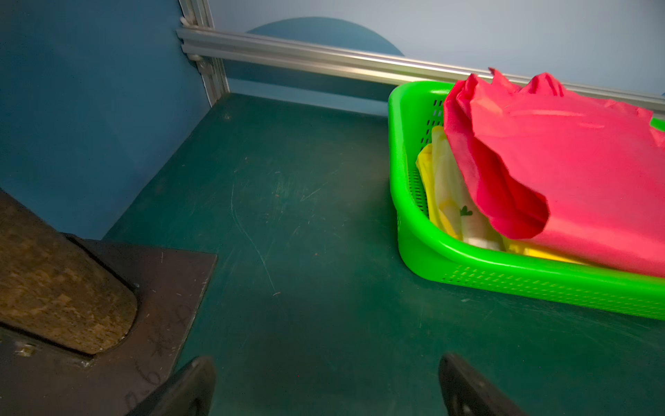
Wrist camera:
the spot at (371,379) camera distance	193 mm.
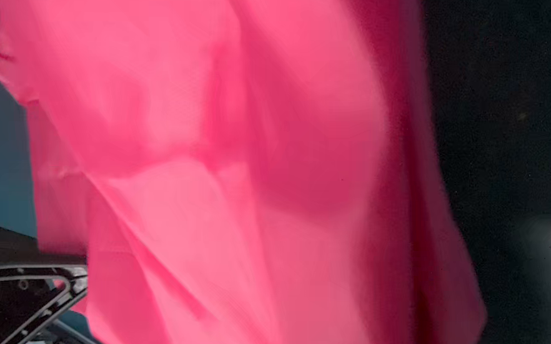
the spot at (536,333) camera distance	119 mm.
